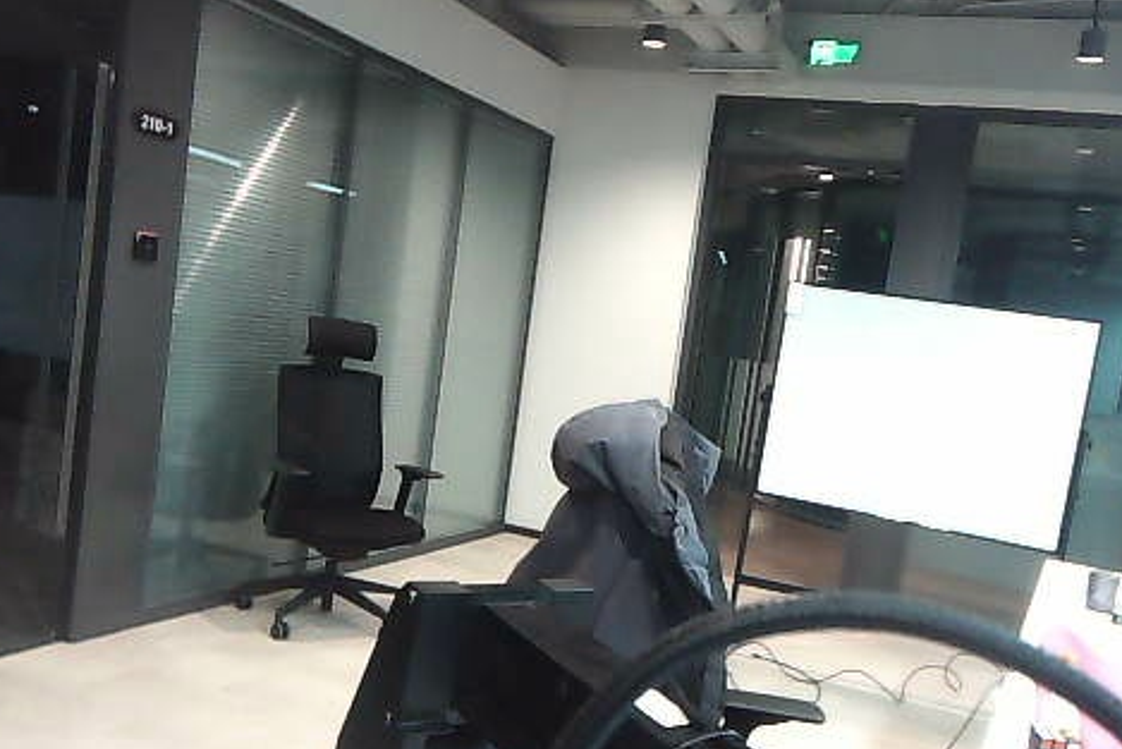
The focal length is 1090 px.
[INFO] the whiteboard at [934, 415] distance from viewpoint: 2.94 meters
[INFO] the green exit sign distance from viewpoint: 4.54 meters
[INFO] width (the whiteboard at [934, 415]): 0.81 meters
